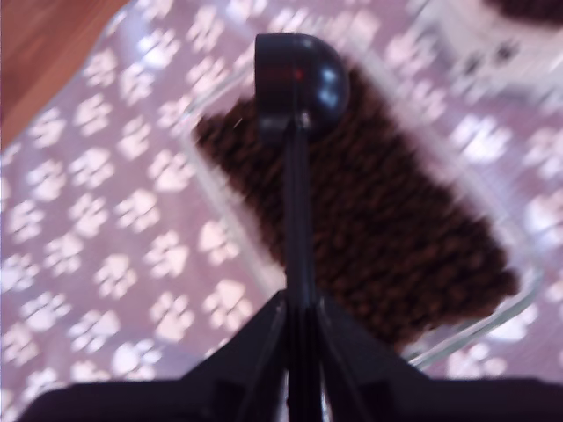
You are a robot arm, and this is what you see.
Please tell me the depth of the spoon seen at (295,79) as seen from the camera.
Somewhere near 0.145 meters.
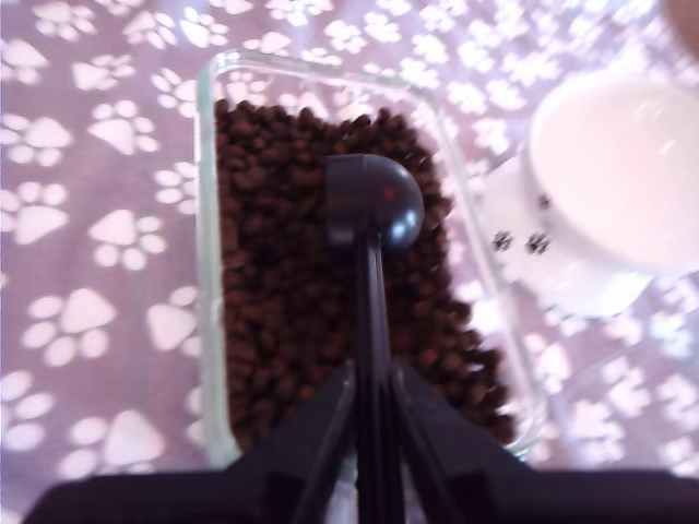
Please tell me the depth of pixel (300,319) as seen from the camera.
Somewhere near 0.188 meters.
